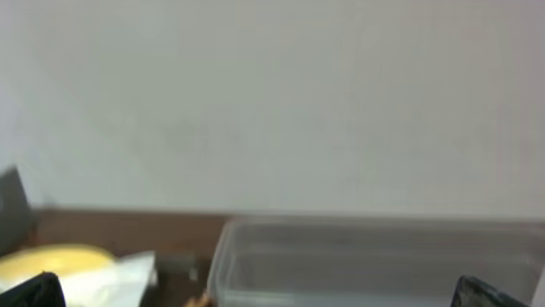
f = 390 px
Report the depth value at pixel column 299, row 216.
Pixel column 299, row 216 sits about 65.0 centimetres away.

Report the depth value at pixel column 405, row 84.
Pixel column 405, row 84 sits about 59.0 centimetres away.

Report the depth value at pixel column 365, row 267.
Pixel column 365, row 267 sits about 41.6 centimetres away.

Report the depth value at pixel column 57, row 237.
Pixel column 57, row 237 sits about 56.0 centimetres away.

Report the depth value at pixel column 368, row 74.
Pixel column 368, row 74 sits about 58.7 centimetres away.

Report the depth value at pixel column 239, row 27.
Pixel column 239, row 27 sits about 57.1 centimetres away.

